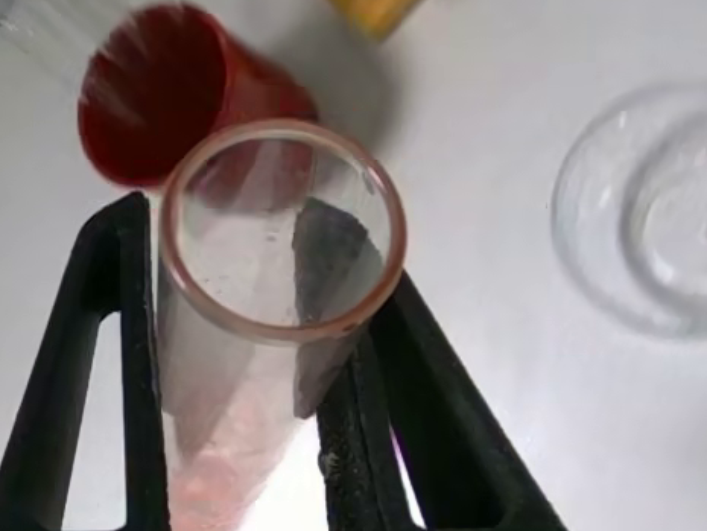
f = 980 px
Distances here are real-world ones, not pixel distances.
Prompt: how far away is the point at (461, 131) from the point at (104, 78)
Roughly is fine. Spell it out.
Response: One hundred fifty-nine millimetres

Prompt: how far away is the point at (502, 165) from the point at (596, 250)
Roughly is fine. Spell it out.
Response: Fifty-five millimetres

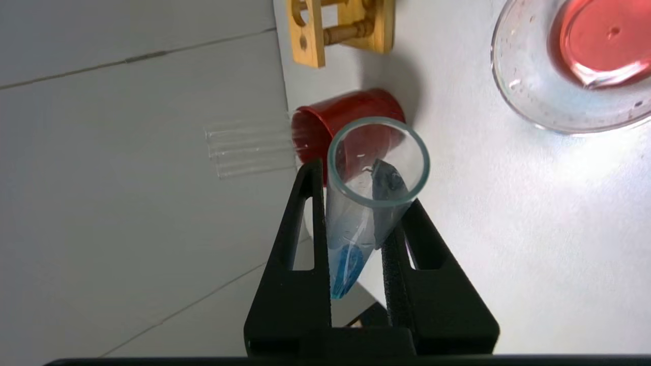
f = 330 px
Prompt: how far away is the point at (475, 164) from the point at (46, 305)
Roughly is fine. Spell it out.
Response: Five hundred sixty millimetres

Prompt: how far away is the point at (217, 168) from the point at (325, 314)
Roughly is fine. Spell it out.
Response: Four hundred sixty-seven millimetres

